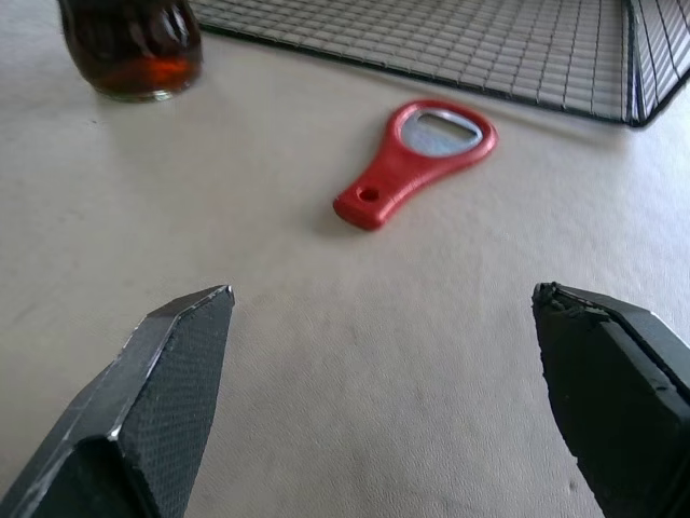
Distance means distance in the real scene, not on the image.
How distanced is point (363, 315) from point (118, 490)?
0.077 metres

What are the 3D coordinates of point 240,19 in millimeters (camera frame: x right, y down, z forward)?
(-56, -136, 241)

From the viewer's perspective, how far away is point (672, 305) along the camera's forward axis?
12.6cm

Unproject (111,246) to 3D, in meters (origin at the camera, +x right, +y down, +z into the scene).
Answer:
(-0.073, -0.003, 0.135)

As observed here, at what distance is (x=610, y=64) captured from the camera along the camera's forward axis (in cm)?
22.3

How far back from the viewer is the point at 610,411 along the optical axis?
0.069 meters

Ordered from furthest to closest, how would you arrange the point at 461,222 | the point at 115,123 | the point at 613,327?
the point at 115,123 > the point at 461,222 > the point at 613,327

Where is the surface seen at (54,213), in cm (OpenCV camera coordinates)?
(-9.8, -1.5, 14.4)

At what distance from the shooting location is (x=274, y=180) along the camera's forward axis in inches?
6.17

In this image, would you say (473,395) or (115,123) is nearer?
(473,395)

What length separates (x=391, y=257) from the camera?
136mm

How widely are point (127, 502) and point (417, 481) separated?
0.203 feet

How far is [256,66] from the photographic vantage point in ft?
0.694

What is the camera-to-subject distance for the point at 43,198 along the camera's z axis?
5.85 inches

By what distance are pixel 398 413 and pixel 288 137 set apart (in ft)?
0.385

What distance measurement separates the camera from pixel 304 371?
111 millimetres

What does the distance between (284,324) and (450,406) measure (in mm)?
49

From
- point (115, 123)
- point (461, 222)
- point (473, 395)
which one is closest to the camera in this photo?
point (473, 395)

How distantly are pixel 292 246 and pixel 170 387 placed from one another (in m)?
0.074

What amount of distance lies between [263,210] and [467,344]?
79 millimetres

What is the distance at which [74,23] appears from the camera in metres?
0.174

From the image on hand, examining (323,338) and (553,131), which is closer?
(323,338)

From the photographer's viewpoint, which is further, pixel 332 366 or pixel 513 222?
pixel 513 222
